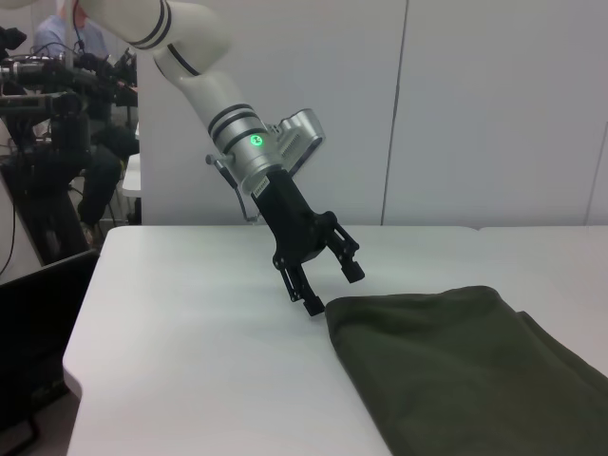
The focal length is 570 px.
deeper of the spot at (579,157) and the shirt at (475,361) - The spot at (579,157).
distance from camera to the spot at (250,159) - 61.3 cm.
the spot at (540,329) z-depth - 62.8 cm.
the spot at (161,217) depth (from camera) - 93.9 cm.
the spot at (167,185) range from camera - 92.3 cm.
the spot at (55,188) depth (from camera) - 183.7 cm.
